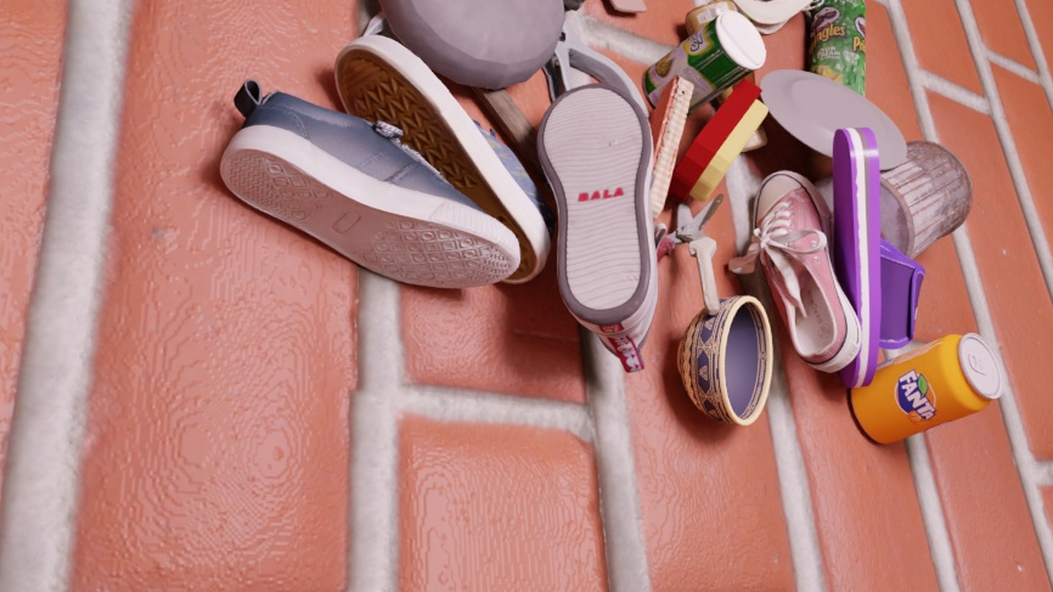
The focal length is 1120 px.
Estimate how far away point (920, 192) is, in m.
1.189
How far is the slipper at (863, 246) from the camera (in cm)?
111.0
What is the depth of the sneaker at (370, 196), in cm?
83.1
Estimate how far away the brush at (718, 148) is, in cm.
112.5
